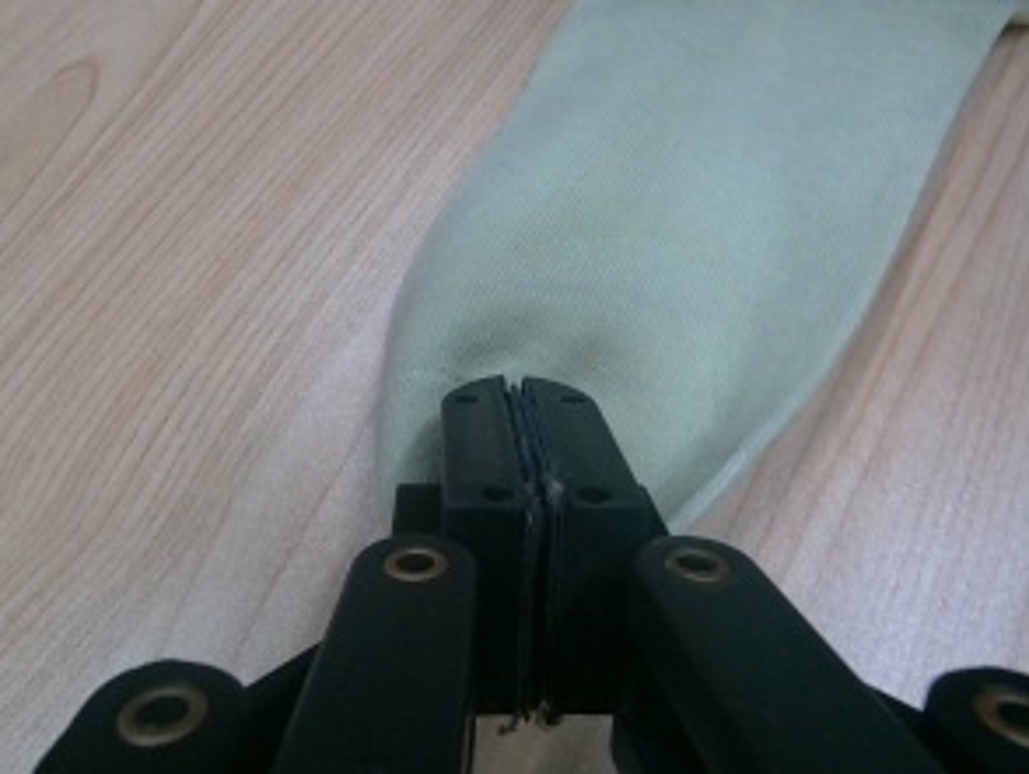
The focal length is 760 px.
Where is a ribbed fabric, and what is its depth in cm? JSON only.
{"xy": [659, 250], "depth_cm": 11.3}
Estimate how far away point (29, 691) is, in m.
0.107
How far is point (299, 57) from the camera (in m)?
0.163
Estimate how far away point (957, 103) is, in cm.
13.9
